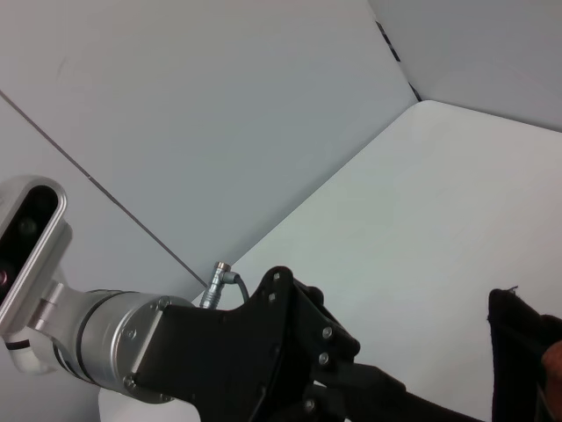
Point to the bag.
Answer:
[520, 352]

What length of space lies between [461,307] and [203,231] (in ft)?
1.227

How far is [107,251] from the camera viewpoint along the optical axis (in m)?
0.681

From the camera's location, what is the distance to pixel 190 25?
621 mm

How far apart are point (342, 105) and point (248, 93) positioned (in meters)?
0.142

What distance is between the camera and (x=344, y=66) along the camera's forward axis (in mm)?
720

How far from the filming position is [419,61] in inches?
27.68

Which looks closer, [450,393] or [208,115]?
[450,393]

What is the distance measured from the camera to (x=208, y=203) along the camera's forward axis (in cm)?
71.1

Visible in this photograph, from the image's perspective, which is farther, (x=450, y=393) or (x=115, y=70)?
(x=115, y=70)

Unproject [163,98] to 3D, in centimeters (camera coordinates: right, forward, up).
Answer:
(-14.7, 63.9, 13.6)

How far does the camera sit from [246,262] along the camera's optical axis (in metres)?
0.708

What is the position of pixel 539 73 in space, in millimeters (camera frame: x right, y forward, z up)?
(248, 528, 137)

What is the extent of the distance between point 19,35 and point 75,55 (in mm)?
57

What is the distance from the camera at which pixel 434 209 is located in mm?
575

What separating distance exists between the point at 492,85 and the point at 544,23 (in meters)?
0.142

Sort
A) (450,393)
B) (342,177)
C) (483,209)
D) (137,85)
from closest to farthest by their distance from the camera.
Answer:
(450,393), (483,209), (137,85), (342,177)

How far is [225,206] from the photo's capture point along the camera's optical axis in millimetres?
722
